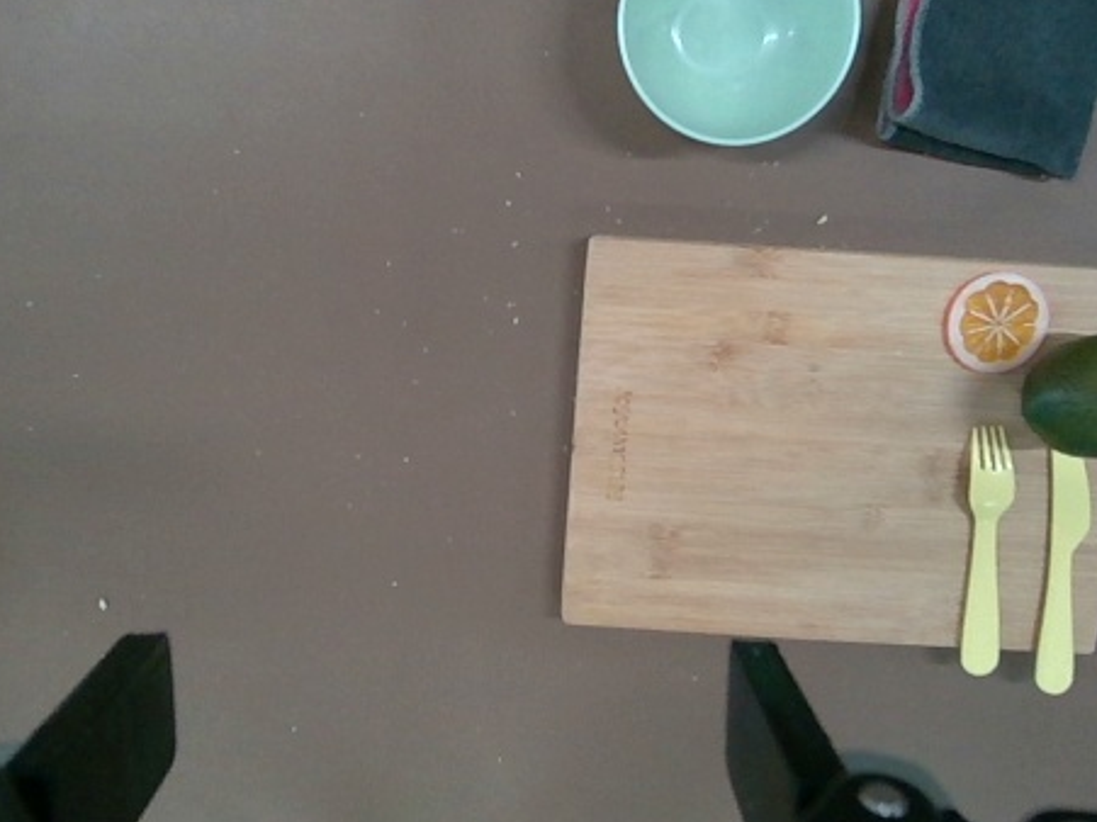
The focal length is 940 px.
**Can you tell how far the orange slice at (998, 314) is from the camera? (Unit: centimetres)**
Maybe 52.2 cm.

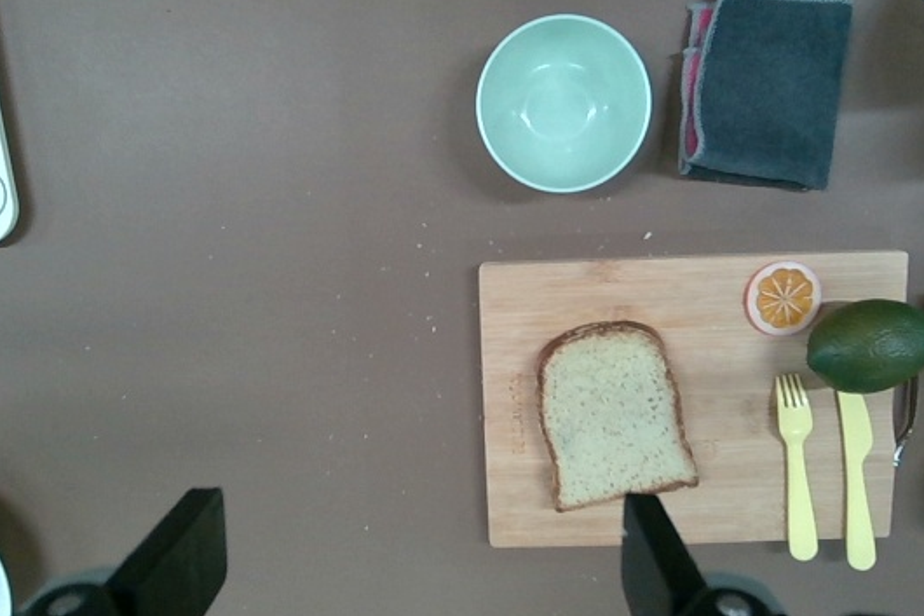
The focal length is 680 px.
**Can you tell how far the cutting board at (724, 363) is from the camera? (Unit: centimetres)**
Maybe 52.4 cm.

